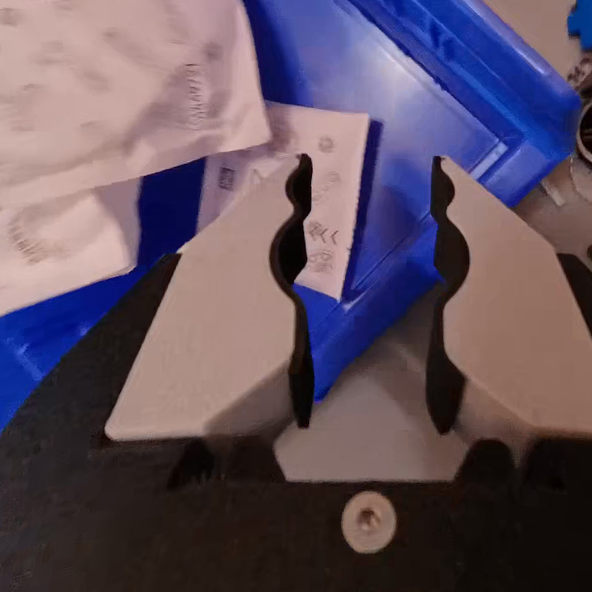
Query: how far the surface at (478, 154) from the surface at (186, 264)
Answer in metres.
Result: 0.151 metres
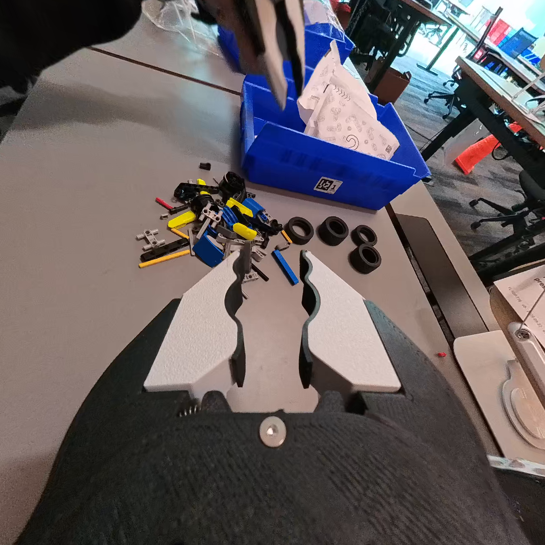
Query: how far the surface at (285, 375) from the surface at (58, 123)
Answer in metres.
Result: 0.426 metres
